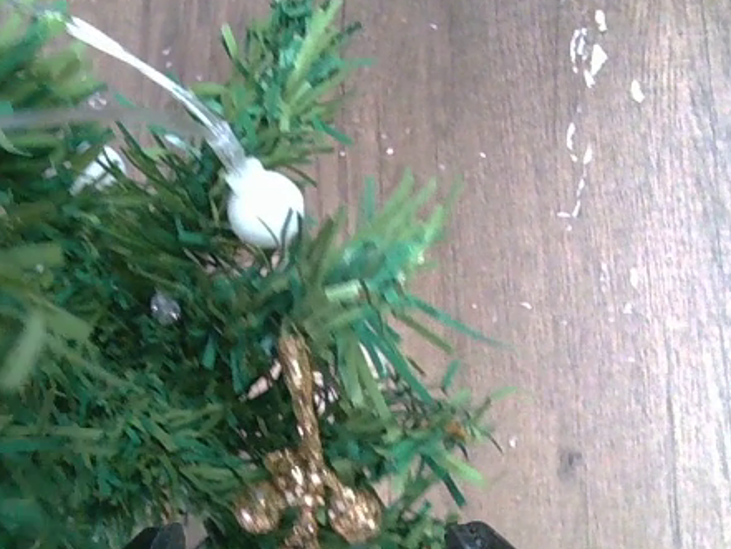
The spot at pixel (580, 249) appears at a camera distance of 33.5 cm.
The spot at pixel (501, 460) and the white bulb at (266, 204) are 24.6 cm apart.
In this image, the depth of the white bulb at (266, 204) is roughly 12.9 cm.
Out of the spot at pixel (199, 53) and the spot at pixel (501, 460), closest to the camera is the spot at pixel (501, 460).
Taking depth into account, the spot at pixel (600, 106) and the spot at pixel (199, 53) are 23.5 cm apart.
